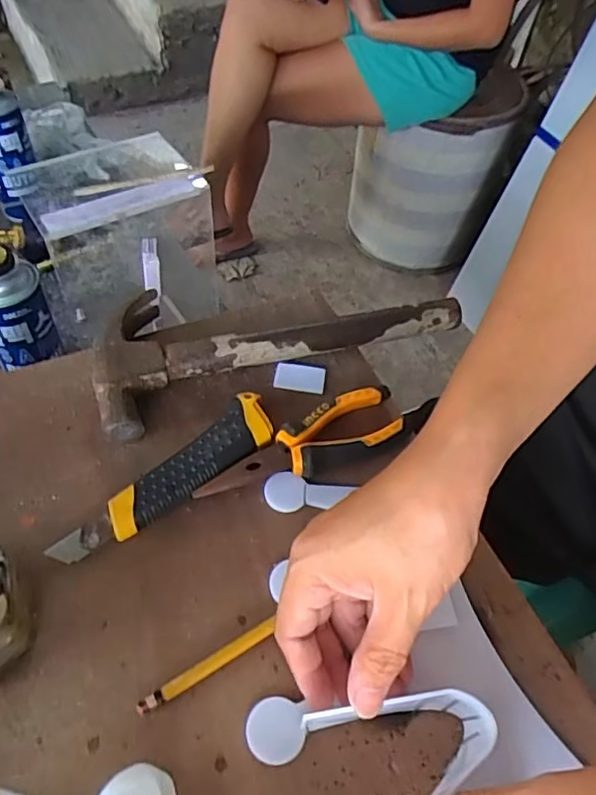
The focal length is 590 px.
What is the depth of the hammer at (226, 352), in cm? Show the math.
Opposite edges: (100, 423), (457, 300)
Actual size across the line of sight ≈ 30.4 cm
Size in pixels = √((457 - 100)² + (423 - 300)²) = 378 px
Depth = focal length · actual size / size in pixels = 590 · 30.4 / 378 = 47.4 cm
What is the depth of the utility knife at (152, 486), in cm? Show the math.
Opposite edges: (58, 561), (261, 397)
Actual size across the line of sight ≈ 17.5 cm
Size in pixels = √((261 - 58)² + (561 - 397)²) = 261 px
Depth = focal length · actual size / size in pixels = 590 · 17.5 / 261 = 39.6 cm
